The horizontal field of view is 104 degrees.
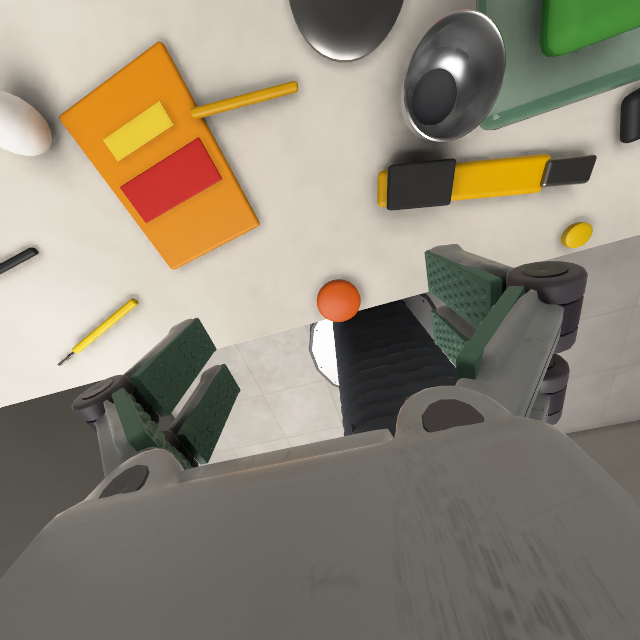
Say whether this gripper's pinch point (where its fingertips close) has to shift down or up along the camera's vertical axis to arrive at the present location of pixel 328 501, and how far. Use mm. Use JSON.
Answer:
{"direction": "down", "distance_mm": 17}

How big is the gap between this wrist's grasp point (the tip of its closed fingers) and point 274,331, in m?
0.325

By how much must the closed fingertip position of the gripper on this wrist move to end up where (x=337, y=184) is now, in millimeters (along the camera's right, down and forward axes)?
(24, -190, 210)

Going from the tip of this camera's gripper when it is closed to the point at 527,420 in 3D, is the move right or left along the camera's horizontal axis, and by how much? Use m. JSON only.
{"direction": "right", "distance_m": 0.027}

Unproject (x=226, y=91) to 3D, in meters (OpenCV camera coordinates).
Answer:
(-0.111, -0.272, 0.295)

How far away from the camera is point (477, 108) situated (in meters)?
0.274

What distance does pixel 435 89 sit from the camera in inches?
11.37

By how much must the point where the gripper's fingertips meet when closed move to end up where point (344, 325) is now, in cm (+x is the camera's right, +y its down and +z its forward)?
(8.8, 1.5, 75.7)

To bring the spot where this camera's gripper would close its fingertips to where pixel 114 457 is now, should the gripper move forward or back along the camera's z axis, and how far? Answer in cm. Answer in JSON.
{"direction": "back", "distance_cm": 7.0}

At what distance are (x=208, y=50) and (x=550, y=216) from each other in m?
0.489

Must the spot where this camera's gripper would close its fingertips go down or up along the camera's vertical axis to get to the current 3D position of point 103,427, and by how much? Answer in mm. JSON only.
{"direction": "down", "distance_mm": 26}

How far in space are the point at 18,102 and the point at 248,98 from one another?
0.821ft

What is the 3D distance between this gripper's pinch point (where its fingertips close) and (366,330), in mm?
692

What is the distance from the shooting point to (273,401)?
5.229 ft

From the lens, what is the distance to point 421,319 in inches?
40.88

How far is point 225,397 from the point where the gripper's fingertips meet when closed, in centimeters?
6.1

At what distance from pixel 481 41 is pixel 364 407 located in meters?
0.560

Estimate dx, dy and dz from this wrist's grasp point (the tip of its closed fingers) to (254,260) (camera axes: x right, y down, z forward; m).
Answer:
(-0.102, -0.098, 0.257)

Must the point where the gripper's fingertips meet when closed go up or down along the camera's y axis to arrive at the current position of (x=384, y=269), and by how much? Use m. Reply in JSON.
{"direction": "up", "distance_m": 0.085}

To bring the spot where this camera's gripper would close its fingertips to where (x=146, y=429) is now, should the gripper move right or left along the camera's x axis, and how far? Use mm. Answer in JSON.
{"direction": "left", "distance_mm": 42}
